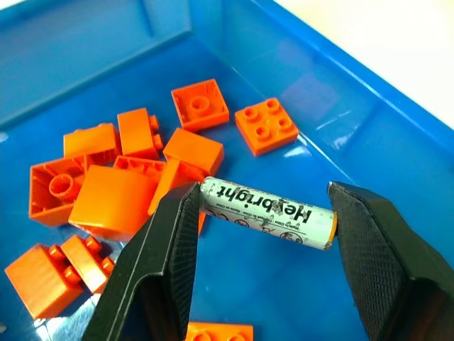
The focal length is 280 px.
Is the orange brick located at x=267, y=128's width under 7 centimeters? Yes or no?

Yes.

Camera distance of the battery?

Around 9.4 centimeters.

